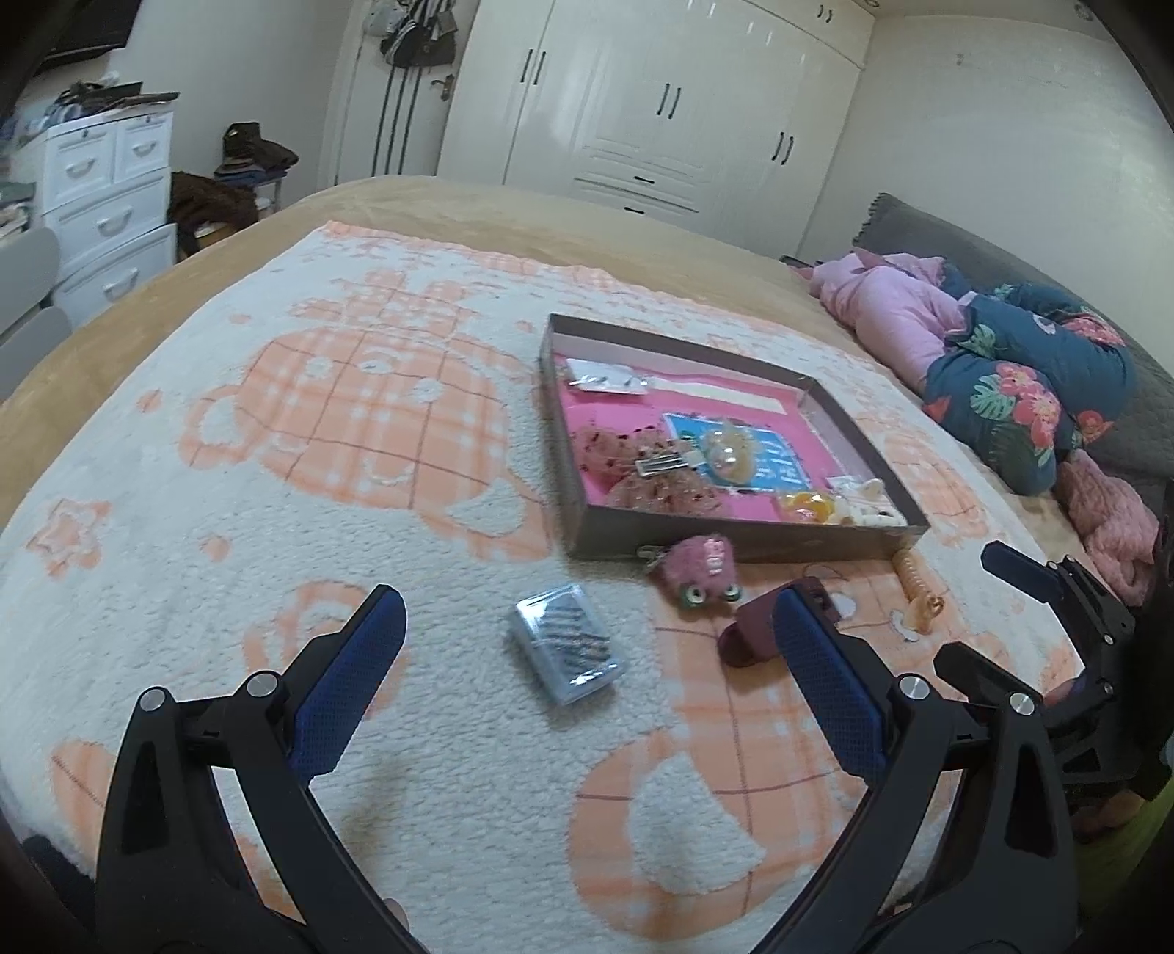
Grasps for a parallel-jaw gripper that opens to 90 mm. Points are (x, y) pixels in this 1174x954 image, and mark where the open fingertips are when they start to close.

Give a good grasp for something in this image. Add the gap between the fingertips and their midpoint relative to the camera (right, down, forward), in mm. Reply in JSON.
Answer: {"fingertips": [[504, 677], [612, 630]], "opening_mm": 53, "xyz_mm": [-10, 76, 175]}

